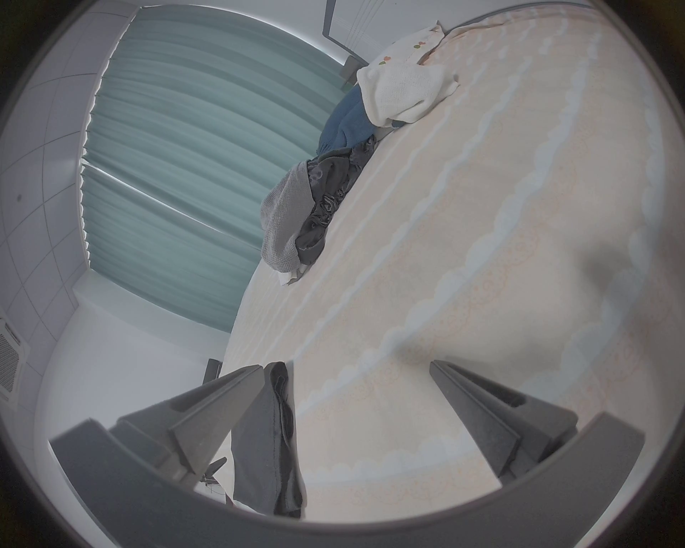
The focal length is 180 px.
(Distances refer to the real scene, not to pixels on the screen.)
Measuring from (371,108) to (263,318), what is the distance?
546 mm

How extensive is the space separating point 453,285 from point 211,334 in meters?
3.072

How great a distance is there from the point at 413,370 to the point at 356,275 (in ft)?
0.382

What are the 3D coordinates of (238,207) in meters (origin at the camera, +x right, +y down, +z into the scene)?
(-0.899, -0.575, 1.429)

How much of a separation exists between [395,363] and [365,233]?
0.152 m

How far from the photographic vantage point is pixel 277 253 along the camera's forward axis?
0.309m

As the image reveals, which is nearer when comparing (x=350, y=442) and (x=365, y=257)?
(x=350, y=442)

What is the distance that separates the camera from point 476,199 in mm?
109

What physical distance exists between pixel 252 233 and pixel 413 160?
1.698 m

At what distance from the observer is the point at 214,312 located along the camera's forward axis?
85.27 inches

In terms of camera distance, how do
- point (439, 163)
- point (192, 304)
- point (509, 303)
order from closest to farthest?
point (509, 303) < point (439, 163) < point (192, 304)

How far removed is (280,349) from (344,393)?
0.636ft

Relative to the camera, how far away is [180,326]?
202.1cm

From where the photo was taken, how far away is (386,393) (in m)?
0.111

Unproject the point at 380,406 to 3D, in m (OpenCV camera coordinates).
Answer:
(0.026, 0.091, 0.109)

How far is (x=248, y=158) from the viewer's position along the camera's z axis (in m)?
1.199

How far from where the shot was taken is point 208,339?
2.205 meters

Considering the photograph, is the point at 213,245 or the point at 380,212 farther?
the point at 213,245

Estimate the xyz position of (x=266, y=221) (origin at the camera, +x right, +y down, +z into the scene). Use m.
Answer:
(-0.158, -0.111, 0.363)

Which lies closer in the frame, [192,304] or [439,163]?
[439,163]

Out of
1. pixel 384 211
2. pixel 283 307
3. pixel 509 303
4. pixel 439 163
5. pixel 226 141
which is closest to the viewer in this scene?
pixel 509 303

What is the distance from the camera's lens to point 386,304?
147 millimetres

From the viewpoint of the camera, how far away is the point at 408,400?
0.096 meters
